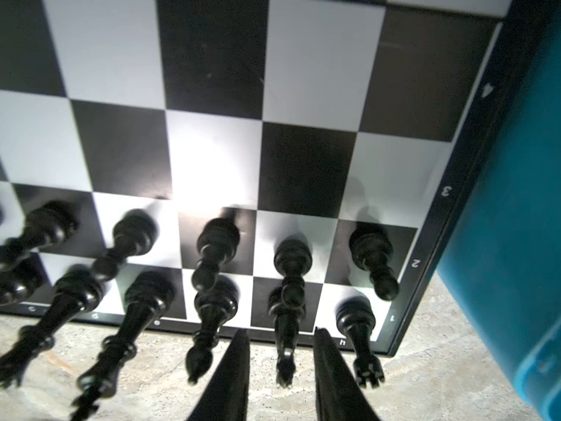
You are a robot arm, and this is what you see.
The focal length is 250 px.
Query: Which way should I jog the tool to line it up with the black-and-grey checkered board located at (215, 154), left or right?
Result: left
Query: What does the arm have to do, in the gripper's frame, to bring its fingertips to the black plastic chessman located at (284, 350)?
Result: 0.2 cm to the right; 0.3 cm down; 0.1 cm back
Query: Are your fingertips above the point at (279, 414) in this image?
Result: yes
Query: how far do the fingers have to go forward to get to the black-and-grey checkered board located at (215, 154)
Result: approximately 2.3 cm
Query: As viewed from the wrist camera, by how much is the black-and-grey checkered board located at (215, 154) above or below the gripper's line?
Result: 6.1 cm up
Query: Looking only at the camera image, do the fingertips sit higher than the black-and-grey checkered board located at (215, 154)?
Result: no
